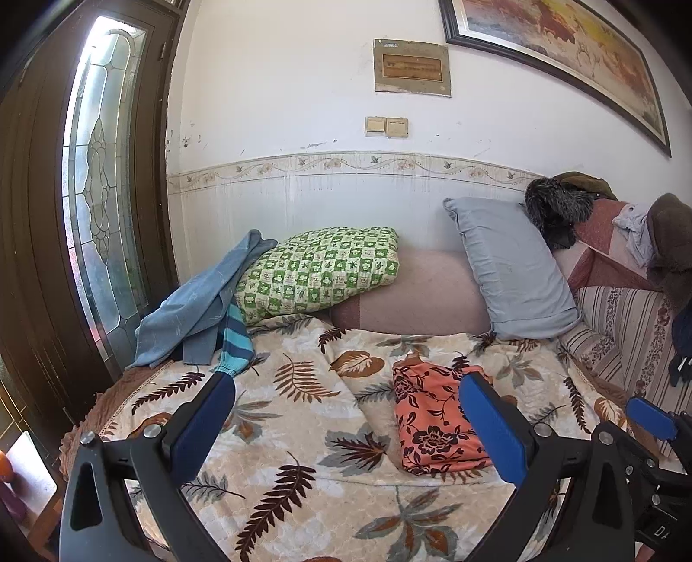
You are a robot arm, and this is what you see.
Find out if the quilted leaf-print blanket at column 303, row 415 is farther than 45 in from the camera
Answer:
no
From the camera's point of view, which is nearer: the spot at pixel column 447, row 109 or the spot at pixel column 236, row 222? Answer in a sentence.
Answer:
The nearer one is the spot at pixel column 447, row 109.
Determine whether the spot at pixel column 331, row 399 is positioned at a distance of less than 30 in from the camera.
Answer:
yes
